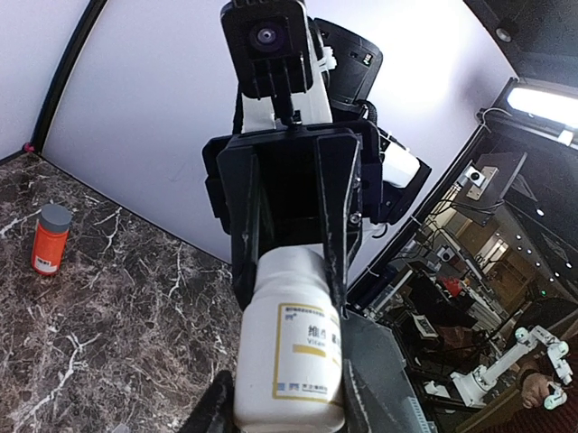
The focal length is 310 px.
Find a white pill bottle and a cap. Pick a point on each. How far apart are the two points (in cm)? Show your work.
White pill bottle: pixel (287, 382), depth ≈ 7.3 cm
Cap: pixel (55, 216), depth ≈ 37.2 cm
Offset in the image plane ≈ 33.7 cm
Depth offset = 37.2 - 7.3 = 29.9 cm
Straight-line distance = sqrt(offset in the image plane^2 + depth offset^2) = sqrt(33.7^2 + 29.9^2) = 45.1 cm
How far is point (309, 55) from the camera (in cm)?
12.6
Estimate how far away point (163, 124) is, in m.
0.684
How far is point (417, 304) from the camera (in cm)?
331.3
